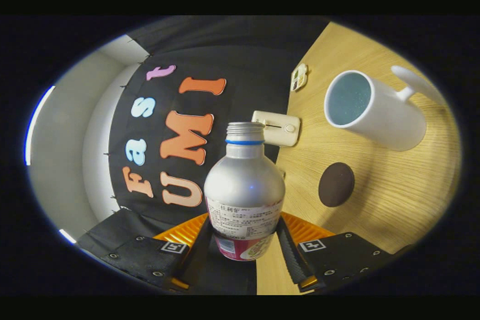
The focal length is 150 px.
The real width of the bottle is roughly 6 cm.
